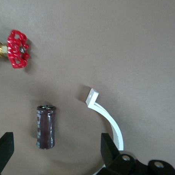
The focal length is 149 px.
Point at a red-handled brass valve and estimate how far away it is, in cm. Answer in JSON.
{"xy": [0, 50], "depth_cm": 19.6}
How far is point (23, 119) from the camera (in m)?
0.242
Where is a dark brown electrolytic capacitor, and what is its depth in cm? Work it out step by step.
Position in the image: (45, 126)
Edges: (45, 149), (46, 105)
Apparent size = √((46 − 45)² + (149 − 105)²) = 44 px
Real size ≈ 6.7 cm
Depth = focal length × real size ÷ apparent size = 149 × 6.7 ÷ 44 = 22.7 cm
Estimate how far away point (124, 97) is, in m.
0.244
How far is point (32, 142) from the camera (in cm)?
25.0
